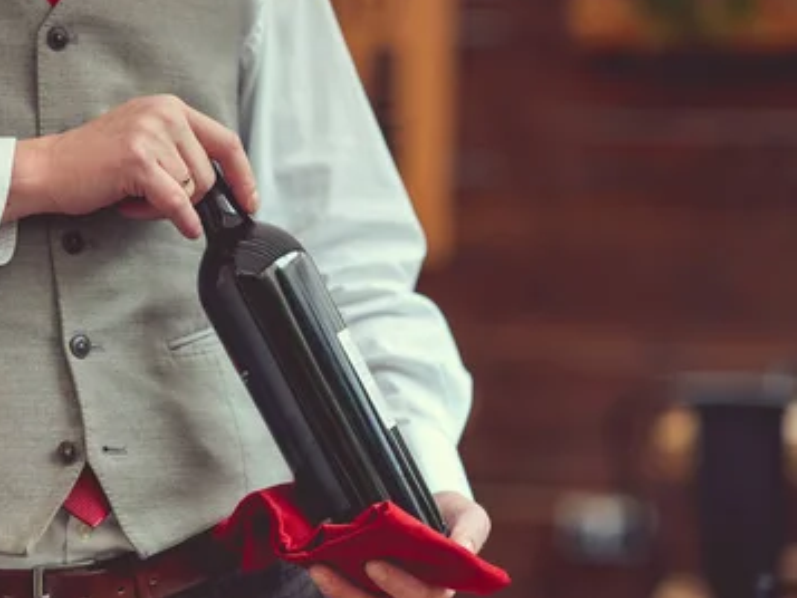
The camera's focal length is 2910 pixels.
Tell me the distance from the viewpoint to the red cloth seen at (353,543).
1.83 m

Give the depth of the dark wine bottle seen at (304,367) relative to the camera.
1.90 m

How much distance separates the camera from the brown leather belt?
1.93 m

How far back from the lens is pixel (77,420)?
1.96 m

